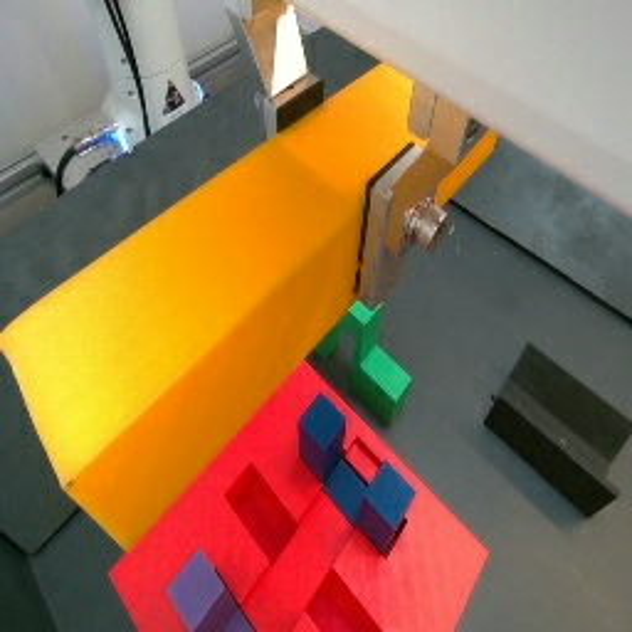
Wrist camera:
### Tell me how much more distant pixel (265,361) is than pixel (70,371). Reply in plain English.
Along the optical axis, pixel (265,361) is offset behind pixel (70,371) by 0.028 metres.

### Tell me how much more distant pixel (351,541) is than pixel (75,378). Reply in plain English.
Along the optical axis, pixel (351,541) is offset behind pixel (75,378) by 0.244 metres.

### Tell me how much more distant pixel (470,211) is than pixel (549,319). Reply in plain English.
Along the optical axis, pixel (470,211) is offset behind pixel (549,319) by 0.094 metres.

